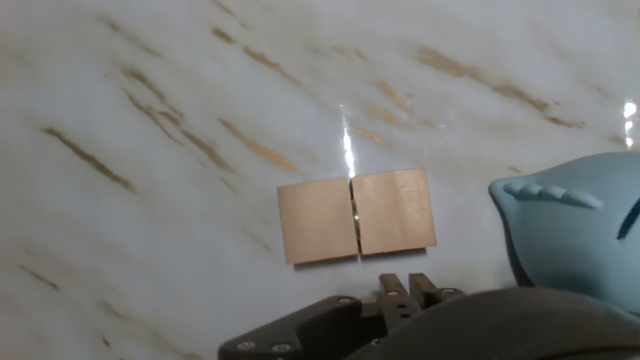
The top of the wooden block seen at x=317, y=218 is 4.9 centimeters above the tabletop.
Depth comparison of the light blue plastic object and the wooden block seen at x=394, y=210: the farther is the wooden block.
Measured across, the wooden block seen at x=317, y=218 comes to 4.5 centimeters.
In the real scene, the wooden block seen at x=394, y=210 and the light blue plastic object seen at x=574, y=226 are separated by 9.9 centimeters, point to point.
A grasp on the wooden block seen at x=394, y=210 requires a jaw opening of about 4.4 centimeters.
